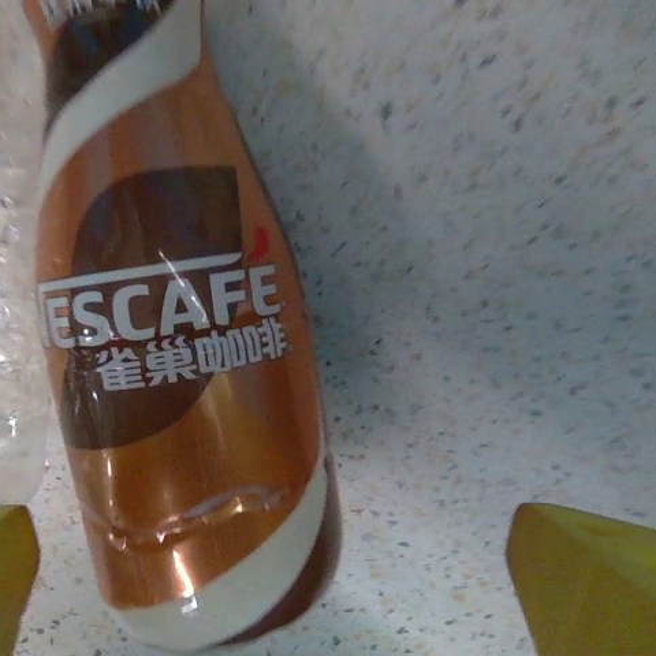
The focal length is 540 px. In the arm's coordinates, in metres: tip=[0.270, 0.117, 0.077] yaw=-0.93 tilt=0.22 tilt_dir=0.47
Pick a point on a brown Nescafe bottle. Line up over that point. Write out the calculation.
Brown Nescafe bottle: pixel (179, 410)
Going straight down, the gripper lands at: (269, 517)
Error right in the picture ~ -0.015 m
Error up in the picture ~ 0.020 m
Picture right, in the arm's axes = (cos(yaw), sin(yaw)) = (cos(-0.93), sin(-0.93)) = (0.598, -0.802)
Picture up, in the arm's axes = (-sin(yaw), cos(yaw)) = (0.802, 0.598)
Move = error right * picture right + error up * picture up = -0.015 * (0.598, -0.802) + 0.020 * (0.802, 0.598) = (0.007, 0.024) m
Goal = tip + move = (0.270, 0.117) + (0.007, 0.024) = (0.277, 0.141) m
Distance to move = sqrt(0.007**2 + 0.024**2) = 0.025 m
Lined up before moving (within 0.02 m)? 0.025 >= 0.02, so no
